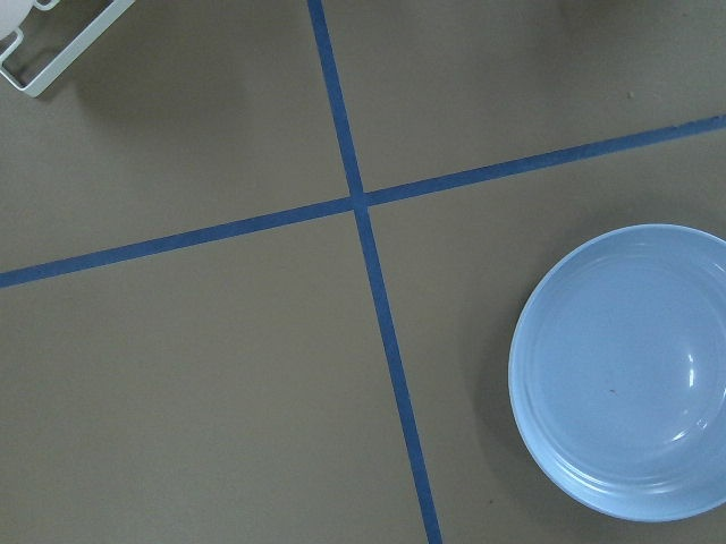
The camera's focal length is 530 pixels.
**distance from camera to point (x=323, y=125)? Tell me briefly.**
Point (x=323, y=125) sits about 37.0 centimetres away.

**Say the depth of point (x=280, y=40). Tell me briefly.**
Around 36.8 centimetres.

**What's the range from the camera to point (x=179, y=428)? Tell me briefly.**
Around 37.0 centimetres.

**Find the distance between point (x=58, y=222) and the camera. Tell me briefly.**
36.6 centimetres, roughly.

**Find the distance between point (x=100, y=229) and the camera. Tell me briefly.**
It's 36.6 centimetres away.

